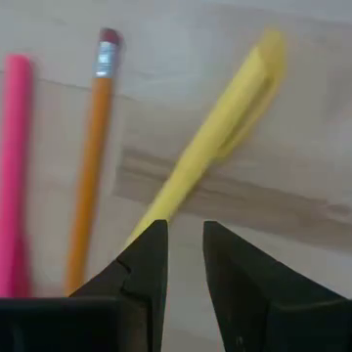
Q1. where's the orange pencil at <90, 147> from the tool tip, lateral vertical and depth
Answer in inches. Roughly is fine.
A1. 2 inches left, 1 inch up, 2 inches forward.

